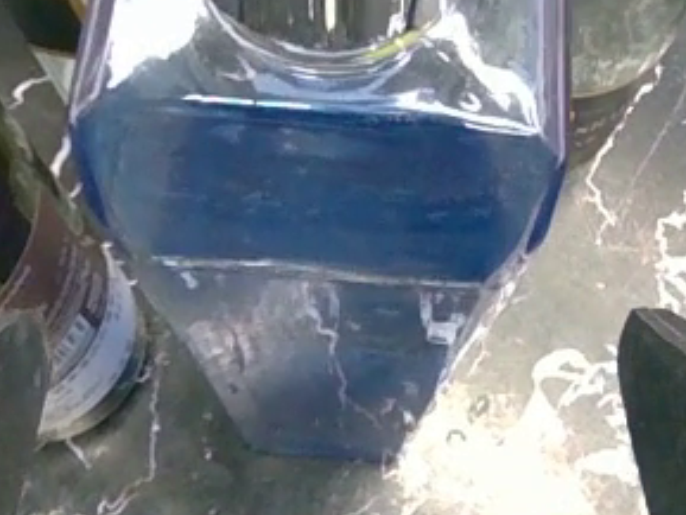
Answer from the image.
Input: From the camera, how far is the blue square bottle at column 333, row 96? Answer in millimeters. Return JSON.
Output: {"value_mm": 114}
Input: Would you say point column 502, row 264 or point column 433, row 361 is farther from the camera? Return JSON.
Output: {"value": "point column 433, row 361"}
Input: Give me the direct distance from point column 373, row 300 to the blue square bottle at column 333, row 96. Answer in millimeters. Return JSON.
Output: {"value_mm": 48}
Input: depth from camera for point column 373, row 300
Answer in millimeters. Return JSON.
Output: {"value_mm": 155}
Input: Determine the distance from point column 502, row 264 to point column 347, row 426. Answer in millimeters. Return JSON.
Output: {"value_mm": 154}
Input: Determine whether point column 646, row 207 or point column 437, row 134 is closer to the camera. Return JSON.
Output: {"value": "point column 437, row 134"}
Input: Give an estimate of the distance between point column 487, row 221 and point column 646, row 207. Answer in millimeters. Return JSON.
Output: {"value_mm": 296}
